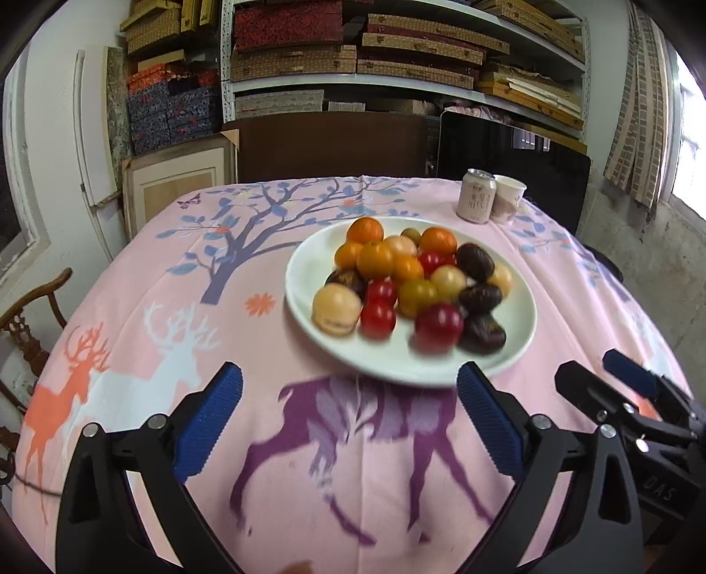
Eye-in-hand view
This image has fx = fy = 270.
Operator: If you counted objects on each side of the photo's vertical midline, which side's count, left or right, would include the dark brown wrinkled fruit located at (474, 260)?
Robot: right
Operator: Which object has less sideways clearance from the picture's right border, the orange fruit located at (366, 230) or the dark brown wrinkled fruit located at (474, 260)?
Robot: the dark brown wrinkled fruit
